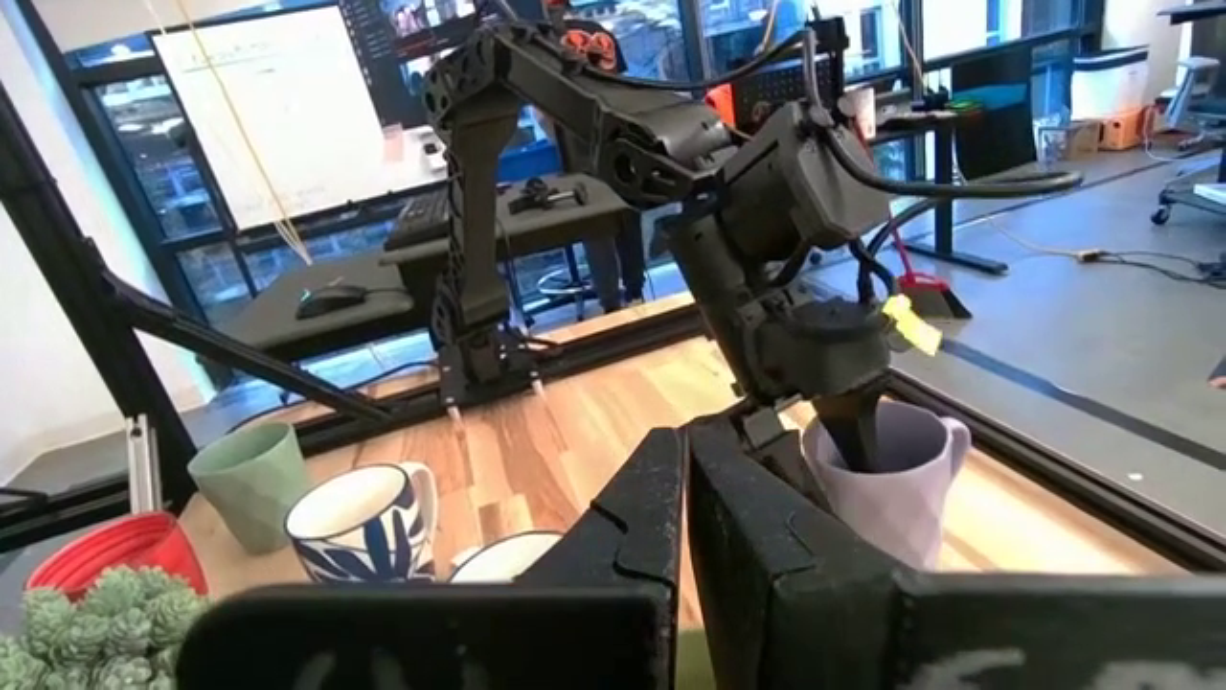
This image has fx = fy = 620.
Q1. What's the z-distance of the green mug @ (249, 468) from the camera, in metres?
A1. Around 0.542 metres.

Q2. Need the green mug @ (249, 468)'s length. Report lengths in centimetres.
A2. It's 12.1 centimetres long.

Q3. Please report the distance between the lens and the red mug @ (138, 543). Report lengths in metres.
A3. It's roughly 0.465 metres from the lens.

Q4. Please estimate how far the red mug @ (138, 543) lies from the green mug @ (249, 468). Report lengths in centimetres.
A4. It comes to 9.5 centimetres.

